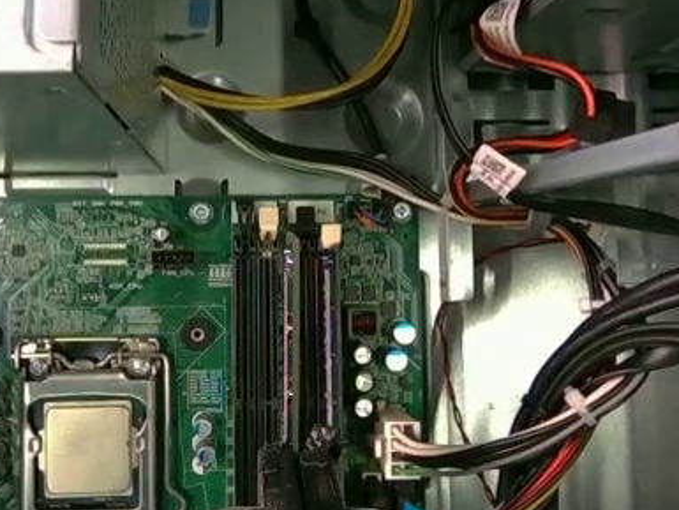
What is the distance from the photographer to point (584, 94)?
0.19m

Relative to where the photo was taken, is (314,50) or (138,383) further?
(314,50)

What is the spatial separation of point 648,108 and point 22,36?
24.3 centimetres

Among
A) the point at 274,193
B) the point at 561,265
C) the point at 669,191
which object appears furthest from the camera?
the point at 561,265

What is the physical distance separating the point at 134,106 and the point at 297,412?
12.4 cm

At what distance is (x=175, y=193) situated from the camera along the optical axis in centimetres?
25.2

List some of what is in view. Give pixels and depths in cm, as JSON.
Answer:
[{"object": "processor socket", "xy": [89, 445], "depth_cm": 23.6}, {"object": "seated ram", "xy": [321, 332], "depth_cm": 24.5}]

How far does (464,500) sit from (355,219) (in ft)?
0.36

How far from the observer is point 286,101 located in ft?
0.74

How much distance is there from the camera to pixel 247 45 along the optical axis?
0.26 m

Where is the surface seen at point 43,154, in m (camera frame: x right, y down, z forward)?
(-0.088, -0.030, 0.197)

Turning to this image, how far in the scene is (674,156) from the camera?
133mm

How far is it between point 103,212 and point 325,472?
0.468 feet

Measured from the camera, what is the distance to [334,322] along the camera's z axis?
9.64 inches

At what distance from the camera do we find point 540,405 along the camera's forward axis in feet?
0.72

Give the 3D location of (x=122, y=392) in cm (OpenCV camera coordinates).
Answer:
(-7.5, 4.8, 23.8)

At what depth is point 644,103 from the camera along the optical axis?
278 millimetres

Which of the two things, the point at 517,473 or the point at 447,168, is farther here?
the point at 447,168
